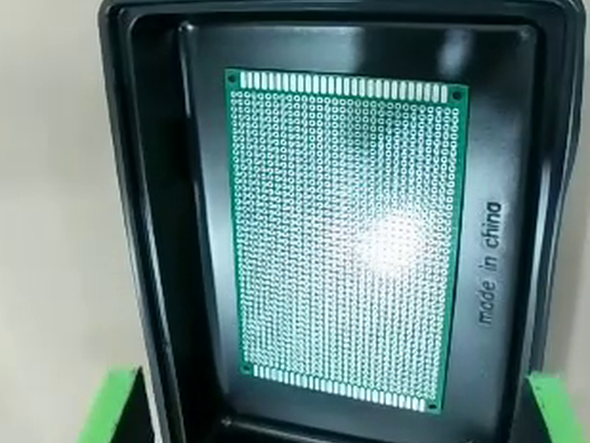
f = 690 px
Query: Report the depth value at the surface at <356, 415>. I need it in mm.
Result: The depth is 255 millimetres.
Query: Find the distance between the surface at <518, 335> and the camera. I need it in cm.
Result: Close to 19.7 centimetres.
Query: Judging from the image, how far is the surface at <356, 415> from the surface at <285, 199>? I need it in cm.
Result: roughly 9.0 centimetres
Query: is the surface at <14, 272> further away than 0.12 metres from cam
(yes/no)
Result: yes
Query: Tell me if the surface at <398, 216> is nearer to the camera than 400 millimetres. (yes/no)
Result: yes
